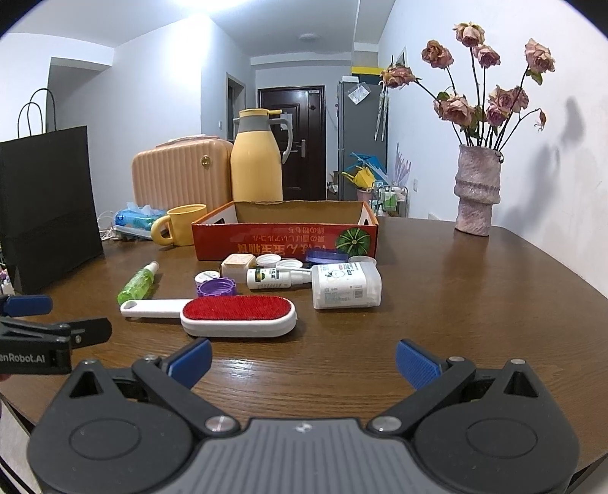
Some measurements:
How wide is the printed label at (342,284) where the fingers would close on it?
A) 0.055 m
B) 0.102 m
A) 0.055 m
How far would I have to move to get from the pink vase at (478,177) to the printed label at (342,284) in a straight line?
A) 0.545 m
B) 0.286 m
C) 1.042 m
A) 0.545 m
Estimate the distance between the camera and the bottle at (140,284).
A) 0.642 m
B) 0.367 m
B) 0.367 m
